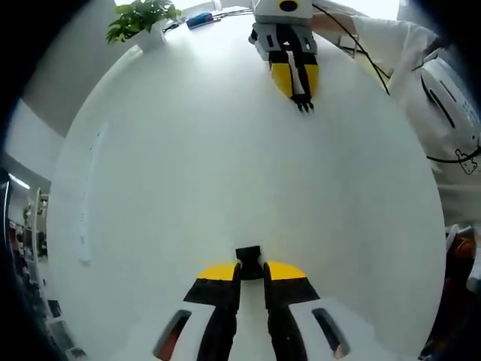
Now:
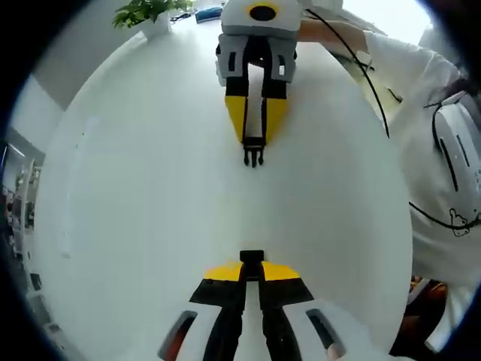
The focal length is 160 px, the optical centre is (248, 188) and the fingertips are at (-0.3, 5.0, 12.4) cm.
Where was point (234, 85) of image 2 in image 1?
[276, 56]
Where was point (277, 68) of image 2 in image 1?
[305, 45]
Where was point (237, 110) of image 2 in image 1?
[285, 74]
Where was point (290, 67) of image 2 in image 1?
[313, 44]
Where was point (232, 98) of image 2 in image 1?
[279, 65]
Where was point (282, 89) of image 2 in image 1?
[312, 58]
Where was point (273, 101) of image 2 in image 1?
[309, 66]
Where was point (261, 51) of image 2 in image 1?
[286, 36]
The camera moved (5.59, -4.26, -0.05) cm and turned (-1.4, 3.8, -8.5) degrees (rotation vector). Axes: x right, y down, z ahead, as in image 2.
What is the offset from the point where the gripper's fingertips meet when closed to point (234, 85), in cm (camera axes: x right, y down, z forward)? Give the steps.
In image 1: (276, 56)
Lens distortion: too large to triangulate
Estimated depth ≈ 13.9 cm
Right of the camera ≈ -1.4 cm
Down from the camera ≈ -10.6 cm
From the fingertips = (right, down, depth) − fingertips = (-1.4, -10.6, 13.9) − (-0.3, 5.0, 12.4) = (-1.1, -15.6, 1.5) cm
Would the fingertips close on that exact spot? no
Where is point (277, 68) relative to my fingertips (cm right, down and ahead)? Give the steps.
In image 1: (305, 45)
Lens distortion: too large to triangulate
Estimated depth ≈ 13.3 cm
Right of the camera ≈ 3.2 cm
Down from the camera ≈ -12.7 cm
From the fingertips = (right, down, depth) − fingertips = (3.2, -12.7, 13.3) − (-0.3, 5.0, 12.4) = (3.5, -17.7, 0.9) cm
Would the fingertips close on that exact spot? no
